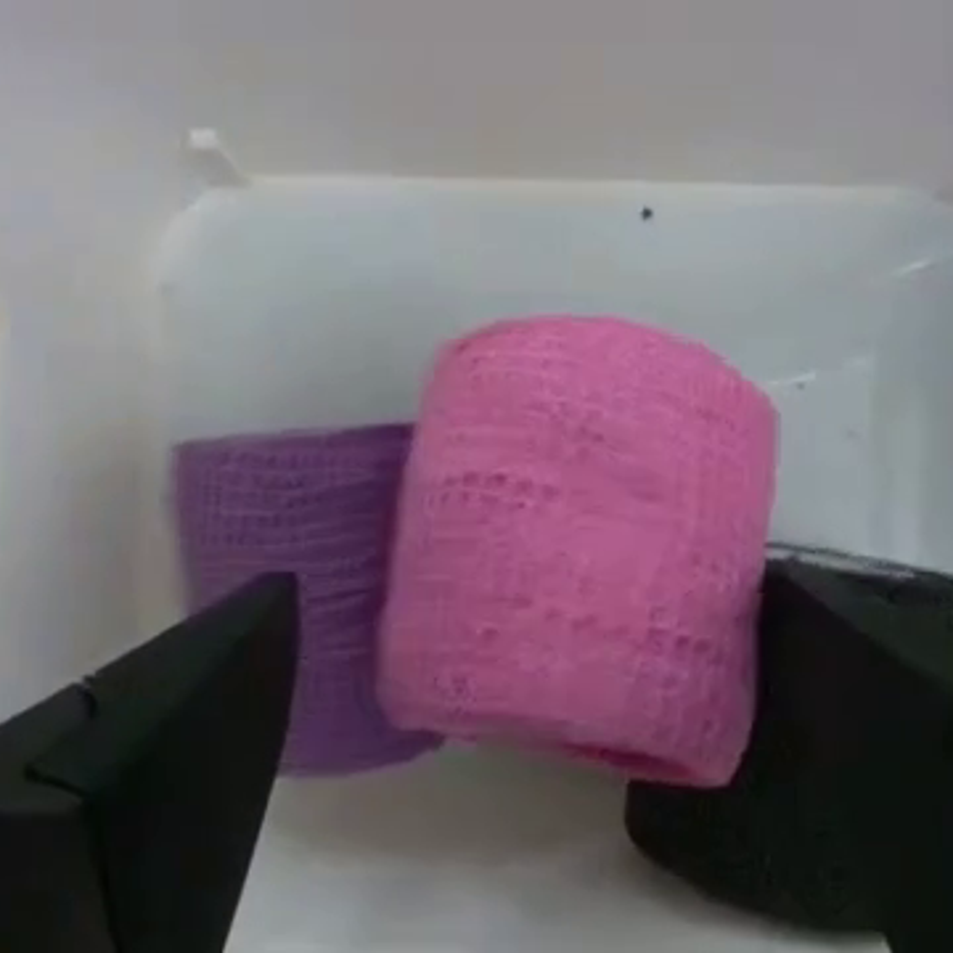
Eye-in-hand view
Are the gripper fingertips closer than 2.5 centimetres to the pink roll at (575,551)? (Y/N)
Y
